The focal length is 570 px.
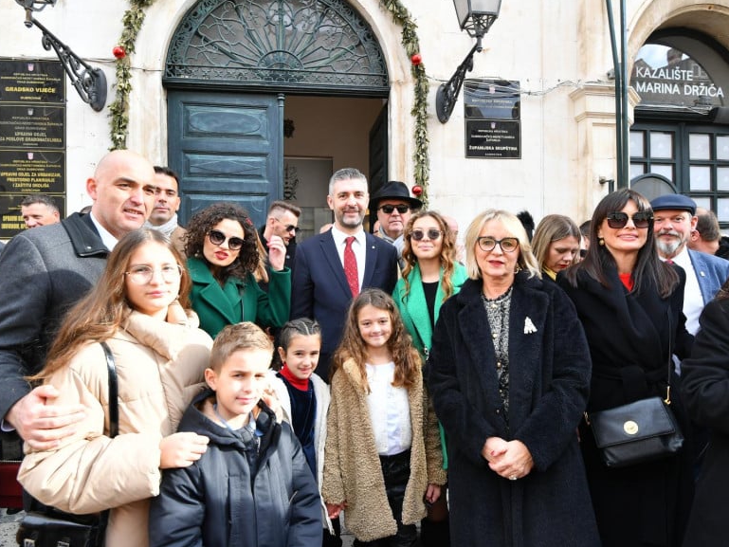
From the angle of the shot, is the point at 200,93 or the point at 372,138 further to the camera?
the point at 372,138

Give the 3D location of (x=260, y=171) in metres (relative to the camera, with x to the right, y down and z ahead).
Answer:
(-1.27, -1.25, 7.03)

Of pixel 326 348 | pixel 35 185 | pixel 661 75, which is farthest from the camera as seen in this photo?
pixel 661 75

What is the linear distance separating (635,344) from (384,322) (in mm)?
1188

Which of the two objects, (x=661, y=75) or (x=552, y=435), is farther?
(x=661, y=75)

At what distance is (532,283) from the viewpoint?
100 inches

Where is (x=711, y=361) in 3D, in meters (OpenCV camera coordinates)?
(1.23, 0.31, 1.99)

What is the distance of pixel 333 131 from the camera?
454 inches

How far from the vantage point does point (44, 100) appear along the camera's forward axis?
643cm

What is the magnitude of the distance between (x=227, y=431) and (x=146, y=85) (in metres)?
5.58

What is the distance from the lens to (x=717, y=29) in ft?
25.8

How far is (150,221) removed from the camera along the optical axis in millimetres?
4149

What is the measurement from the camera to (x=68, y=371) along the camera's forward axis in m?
1.91

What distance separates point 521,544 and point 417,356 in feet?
3.33

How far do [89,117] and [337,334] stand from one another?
183 inches

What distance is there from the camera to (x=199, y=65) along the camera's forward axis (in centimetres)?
683

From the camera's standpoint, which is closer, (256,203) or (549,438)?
(549,438)

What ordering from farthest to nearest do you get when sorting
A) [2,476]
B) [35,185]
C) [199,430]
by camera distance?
[35,185], [2,476], [199,430]

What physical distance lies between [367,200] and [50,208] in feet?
10.7

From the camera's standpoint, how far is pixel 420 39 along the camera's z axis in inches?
270

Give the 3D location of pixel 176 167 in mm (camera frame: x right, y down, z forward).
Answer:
(-2254, -1277, 6937)

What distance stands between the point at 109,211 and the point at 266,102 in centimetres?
506

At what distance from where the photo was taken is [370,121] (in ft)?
38.0
